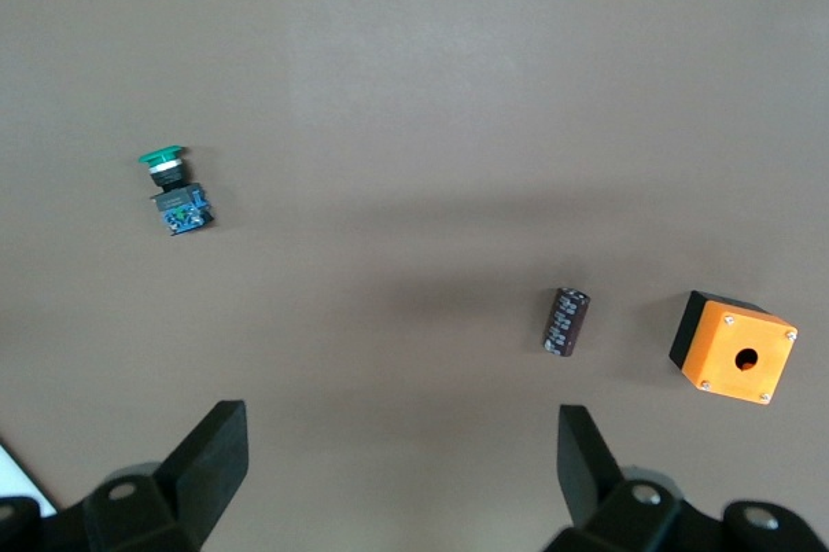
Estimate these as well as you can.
**Question:** What is the forward (approach-axis) distance from the jaw tips to the small dark cylinder at 568,311?
**Answer:** 33.9 centimeters ahead.

**Question:** What's the forward offset of the green cap from the fingertips along the tool axis?
**Answer:** The green cap: 33.1 centimeters.

**Question:** State the up/down offset of the green cap from the gripper's pointing line in the tool frame.
**Answer:** Move 8.6 centimeters up.

**Question:** Looking at the gripper, is the green cap off to its left or its right?
**Answer:** I'd say left.

**Question:** For the small dark cylinder at 568,311, what's the left/right correction for the gripper?
**Answer:** 13.5 centimeters right.

